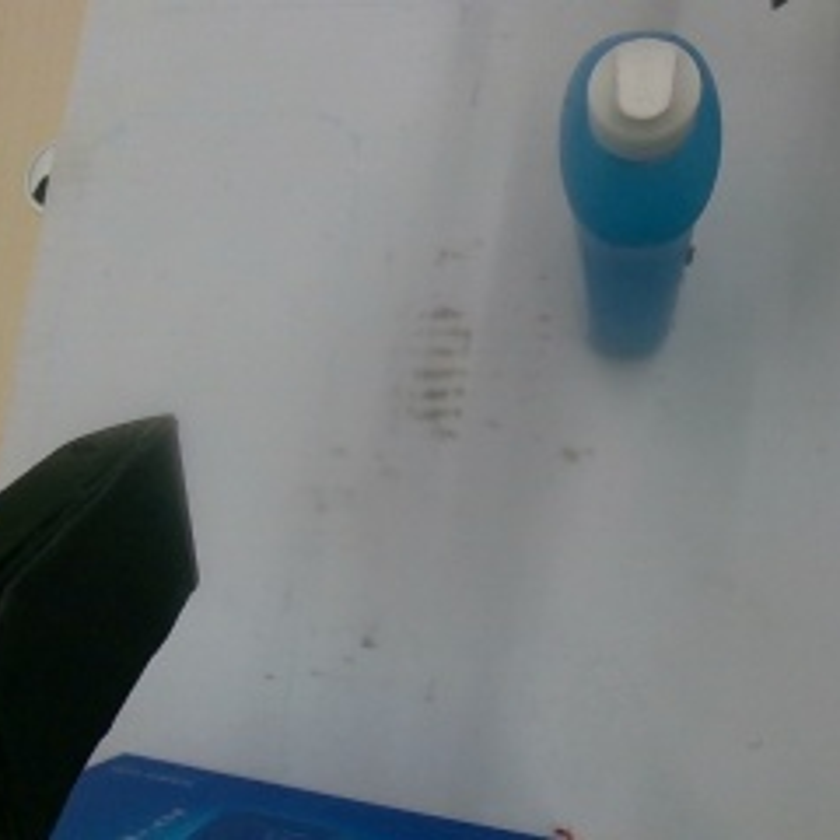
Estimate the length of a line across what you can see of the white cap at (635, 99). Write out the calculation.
Physical size ≈ 3.1 cm
Edges: (589, 99), (698, 99)
Size in pixels = 698 - 589 = 109 px
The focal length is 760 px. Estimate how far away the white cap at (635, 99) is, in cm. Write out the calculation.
Depth = focal length · physical size / size in pixels = 760 · 3.1 / 109 = 21.6 cm
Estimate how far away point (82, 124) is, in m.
0.479
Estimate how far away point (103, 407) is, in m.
0.447
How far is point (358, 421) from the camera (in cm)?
41.9
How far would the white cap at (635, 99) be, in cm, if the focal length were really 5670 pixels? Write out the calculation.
Depth = focal length · physical size / size in pixels = 5670 · 3.1 / 109 = 161.3 cm
